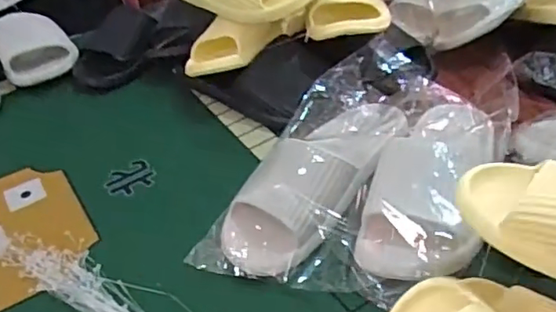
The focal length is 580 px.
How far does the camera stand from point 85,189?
2.361 feet

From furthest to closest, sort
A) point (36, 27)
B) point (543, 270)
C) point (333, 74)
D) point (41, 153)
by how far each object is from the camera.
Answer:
point (36, 27), point (41, 153), point (333, 74), point (543, 270)

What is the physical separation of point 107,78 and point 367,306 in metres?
0.586

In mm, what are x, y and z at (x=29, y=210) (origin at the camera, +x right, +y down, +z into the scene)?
(-295, 68, 709)

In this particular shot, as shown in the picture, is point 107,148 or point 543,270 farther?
point 107,148

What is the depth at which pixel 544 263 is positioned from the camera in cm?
36.7

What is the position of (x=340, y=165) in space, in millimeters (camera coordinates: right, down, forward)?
(63, 11, 569)

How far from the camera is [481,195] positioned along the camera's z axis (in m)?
0.407

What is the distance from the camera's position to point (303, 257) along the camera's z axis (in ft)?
1.741

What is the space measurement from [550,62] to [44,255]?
0.653 metres

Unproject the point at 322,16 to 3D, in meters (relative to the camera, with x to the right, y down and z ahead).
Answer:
(0.059, -0.174, 0.760)

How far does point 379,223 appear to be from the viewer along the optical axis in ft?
1.755

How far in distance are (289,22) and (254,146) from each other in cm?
20.7

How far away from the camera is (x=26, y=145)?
844 millimetres

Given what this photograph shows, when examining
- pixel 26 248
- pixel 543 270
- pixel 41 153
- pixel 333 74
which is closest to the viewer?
pixel 543 270

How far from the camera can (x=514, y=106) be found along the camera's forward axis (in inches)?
25.28

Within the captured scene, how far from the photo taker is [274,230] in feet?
1.814

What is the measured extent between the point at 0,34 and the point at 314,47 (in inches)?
20.59

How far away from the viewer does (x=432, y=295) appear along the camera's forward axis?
41.5 cm

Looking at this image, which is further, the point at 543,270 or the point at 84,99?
the point at 84,99

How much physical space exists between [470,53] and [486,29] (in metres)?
0.075

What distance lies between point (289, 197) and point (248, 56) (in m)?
0.260

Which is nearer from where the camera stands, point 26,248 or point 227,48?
point 26,248
